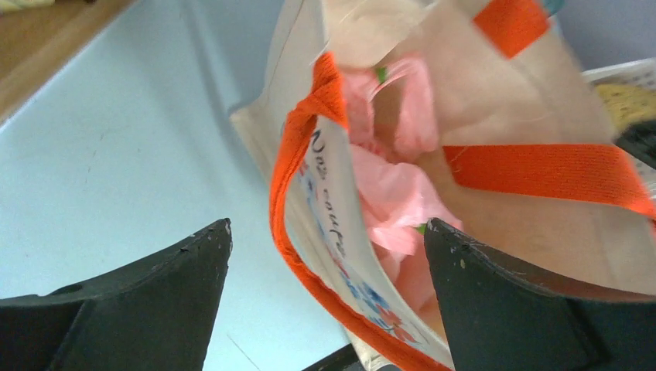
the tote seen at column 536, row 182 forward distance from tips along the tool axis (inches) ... 3
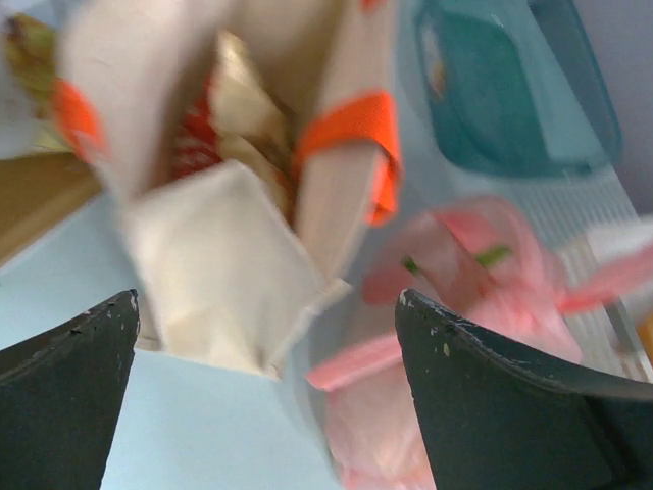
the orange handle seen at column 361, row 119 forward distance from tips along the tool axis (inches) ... 5
